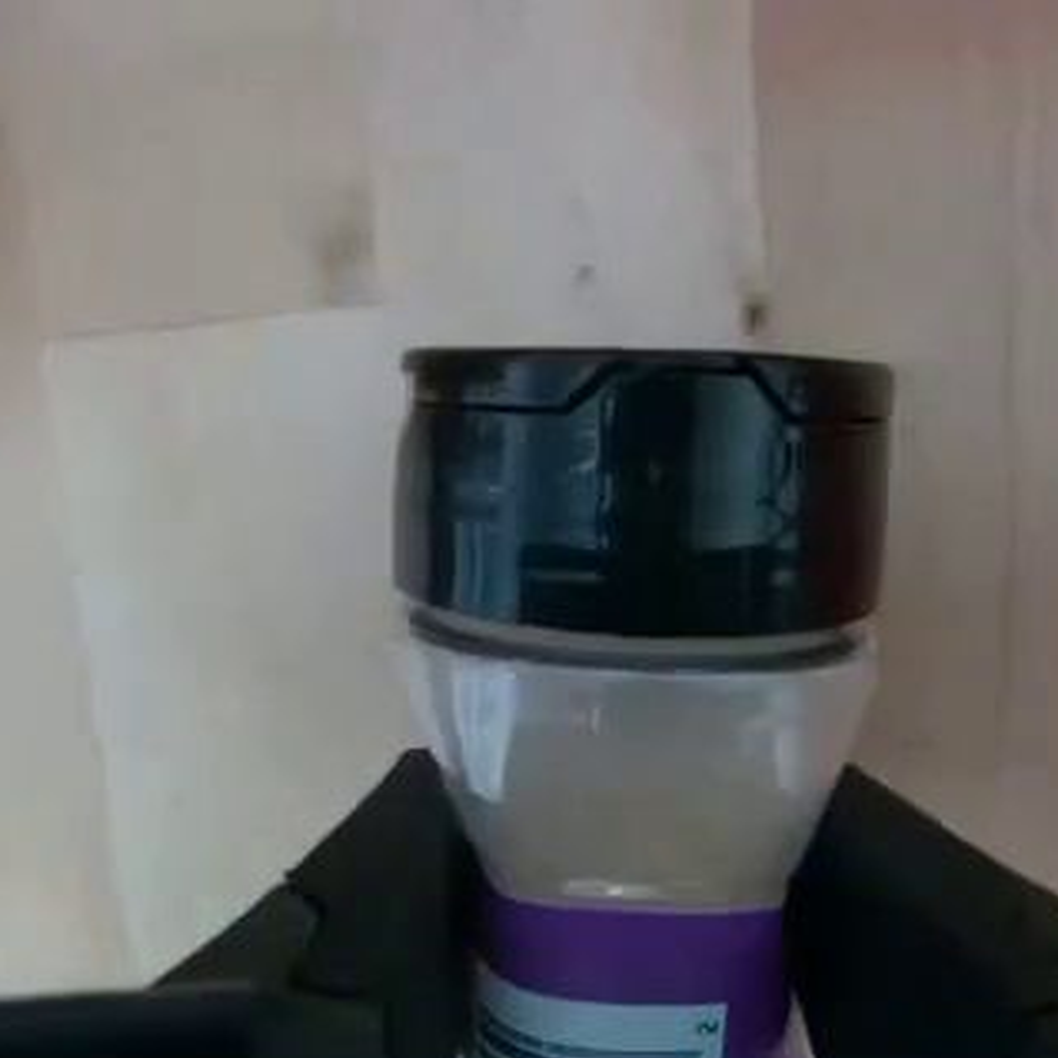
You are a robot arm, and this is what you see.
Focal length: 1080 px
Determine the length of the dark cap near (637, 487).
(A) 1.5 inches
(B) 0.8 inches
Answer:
A
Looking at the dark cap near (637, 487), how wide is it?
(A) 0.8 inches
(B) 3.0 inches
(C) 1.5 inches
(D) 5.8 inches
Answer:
A
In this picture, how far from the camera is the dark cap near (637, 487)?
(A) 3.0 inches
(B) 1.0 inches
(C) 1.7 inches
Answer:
A
